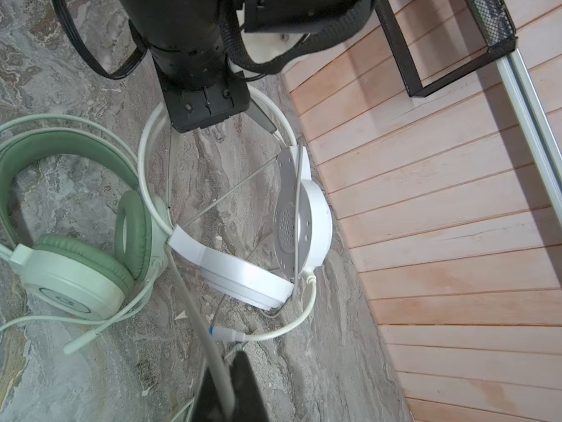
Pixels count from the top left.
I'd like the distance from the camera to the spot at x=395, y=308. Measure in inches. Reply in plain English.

In camera coordinates, the spot at x=395, y=308 has a depth of 30.6 inches.

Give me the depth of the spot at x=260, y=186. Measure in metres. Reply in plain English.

From where the picture was taken, the spot at x=260, y=186 is about 0.568 metres away.

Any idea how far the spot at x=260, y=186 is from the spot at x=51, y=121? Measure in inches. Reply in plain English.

The segment joining the spot at x=260, y=186 and the spot at x=51, y=121 has a length of 14.3 inches.

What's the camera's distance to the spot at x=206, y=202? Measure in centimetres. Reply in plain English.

The range from the camera to the spot at x=206, y=202 is 45.8 centimetres.

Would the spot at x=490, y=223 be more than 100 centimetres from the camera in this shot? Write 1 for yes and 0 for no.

0

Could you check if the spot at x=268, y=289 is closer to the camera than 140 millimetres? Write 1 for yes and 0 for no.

0

